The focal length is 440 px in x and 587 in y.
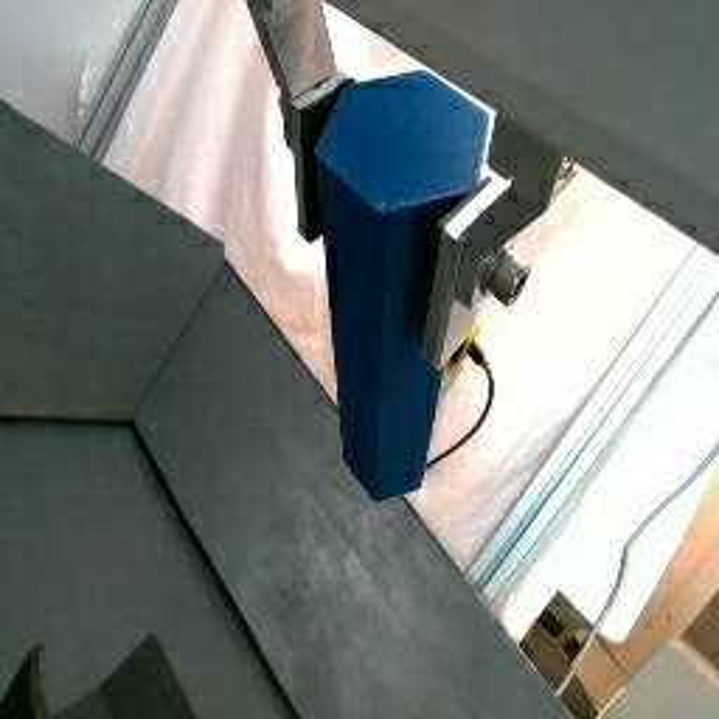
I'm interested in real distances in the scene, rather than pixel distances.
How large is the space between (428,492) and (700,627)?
2.530 m

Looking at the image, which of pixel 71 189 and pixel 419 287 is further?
pixel 71 189

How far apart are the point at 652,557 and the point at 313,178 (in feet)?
1.669

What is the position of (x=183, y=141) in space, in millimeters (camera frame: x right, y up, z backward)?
(-310, 308, -812)

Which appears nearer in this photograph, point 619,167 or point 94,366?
point 619,167

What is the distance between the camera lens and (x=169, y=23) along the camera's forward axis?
34.69 inches

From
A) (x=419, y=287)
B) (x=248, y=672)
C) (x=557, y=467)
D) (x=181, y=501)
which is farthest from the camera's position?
(x=557, y=467)

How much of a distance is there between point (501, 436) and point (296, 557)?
289 millimetres

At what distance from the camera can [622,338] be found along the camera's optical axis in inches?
21.03

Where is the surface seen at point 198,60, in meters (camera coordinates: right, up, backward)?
(-0.291, 0.431, -0.829)

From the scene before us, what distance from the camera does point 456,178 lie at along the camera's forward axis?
11.3cm

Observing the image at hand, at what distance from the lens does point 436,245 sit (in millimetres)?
114

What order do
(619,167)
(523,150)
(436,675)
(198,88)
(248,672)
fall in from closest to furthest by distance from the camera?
(619,167) → (523,150) → (248,672) → (436,675) → (198,88)

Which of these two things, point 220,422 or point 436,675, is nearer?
point 436,675

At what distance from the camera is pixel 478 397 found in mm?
586

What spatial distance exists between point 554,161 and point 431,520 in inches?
21.35

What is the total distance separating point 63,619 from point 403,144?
1.130 feet

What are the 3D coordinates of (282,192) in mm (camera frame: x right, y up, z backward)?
(-111, 206, -708)

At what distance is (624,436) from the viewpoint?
50.0 centimetres

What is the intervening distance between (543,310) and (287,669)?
1.448ft

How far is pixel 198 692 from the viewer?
1.151 ft

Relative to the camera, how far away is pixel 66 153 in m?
0.431

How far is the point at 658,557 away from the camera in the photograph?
0.462 metres
